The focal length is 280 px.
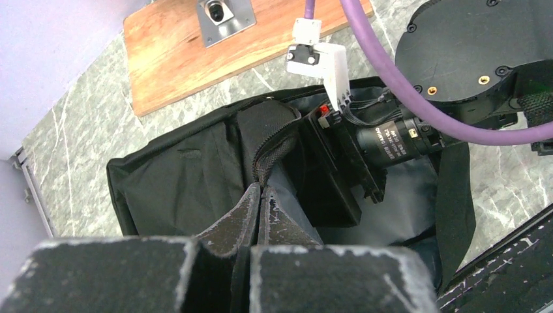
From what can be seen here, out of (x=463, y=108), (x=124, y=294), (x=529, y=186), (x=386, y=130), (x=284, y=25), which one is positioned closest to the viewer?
(x=124, y=294)

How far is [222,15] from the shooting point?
1.475ft

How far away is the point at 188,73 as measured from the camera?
494mm

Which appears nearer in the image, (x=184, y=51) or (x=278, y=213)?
(x=278, y=213)

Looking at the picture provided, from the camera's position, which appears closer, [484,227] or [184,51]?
[484,227]

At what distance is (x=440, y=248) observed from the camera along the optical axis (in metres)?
0.316

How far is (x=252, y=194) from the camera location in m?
0.123

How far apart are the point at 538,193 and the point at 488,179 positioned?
0.048m

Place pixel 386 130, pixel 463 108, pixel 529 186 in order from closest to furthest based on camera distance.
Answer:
pixel 463 108 < pixel 386 130 < pixel 529 186

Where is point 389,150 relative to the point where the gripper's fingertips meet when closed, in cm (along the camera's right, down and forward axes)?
(9.6, -2.3, 7.2)

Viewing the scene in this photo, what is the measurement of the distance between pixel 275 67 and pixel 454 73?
1.128 ft

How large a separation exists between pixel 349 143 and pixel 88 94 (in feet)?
1.963

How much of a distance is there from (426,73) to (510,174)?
0.905ft

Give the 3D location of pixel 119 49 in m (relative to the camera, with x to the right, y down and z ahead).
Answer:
(-0.327, -0.228, 0.582)

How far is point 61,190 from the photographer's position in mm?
573

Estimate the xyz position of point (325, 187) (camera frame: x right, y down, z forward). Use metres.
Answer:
(0.041, 0.024, 0.234)

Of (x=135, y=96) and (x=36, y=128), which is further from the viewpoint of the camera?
(x=36, y=128)

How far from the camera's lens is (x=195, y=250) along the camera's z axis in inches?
1.40

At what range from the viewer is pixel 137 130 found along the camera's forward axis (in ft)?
1.735

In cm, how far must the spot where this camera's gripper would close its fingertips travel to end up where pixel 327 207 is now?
10.8

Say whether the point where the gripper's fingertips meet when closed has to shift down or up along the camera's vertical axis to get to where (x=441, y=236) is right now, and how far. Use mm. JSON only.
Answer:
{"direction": "down", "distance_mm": 72}

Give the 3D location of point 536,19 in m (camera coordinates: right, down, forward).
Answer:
(0.114, -0.060, 0.122)

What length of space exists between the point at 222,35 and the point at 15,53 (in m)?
0.391

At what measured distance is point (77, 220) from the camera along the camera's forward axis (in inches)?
21.41

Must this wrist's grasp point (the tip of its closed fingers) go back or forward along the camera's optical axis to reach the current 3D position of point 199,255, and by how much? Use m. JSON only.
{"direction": "back", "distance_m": 0.112}

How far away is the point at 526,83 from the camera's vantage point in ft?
0.465

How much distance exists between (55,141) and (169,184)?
0.385 m
